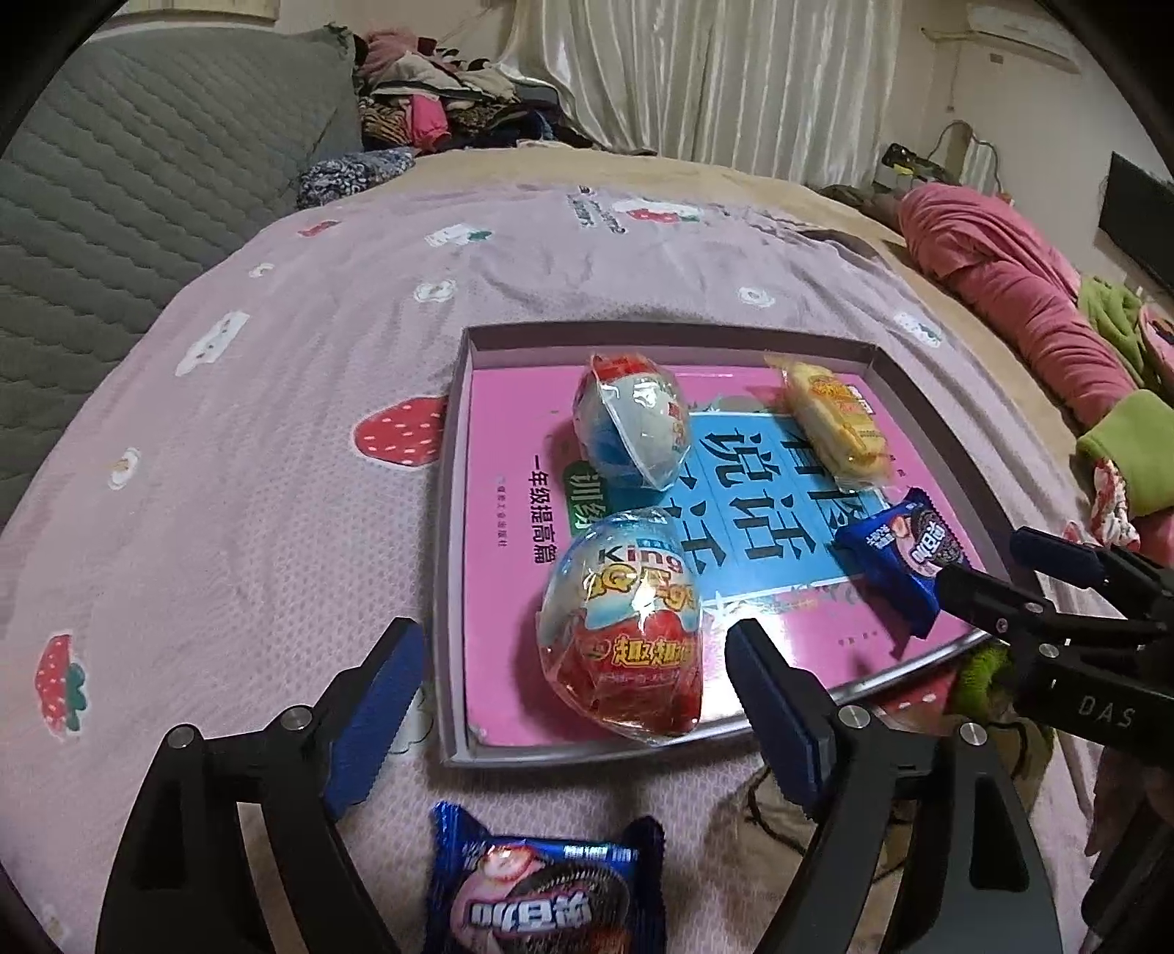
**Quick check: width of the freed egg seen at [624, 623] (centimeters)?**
5.0 centimeters

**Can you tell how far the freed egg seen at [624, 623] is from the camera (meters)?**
0.123 meters

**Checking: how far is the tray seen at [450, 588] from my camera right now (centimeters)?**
15.6 centimeters

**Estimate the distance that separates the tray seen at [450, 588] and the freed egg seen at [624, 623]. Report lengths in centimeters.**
6.8 centimeters

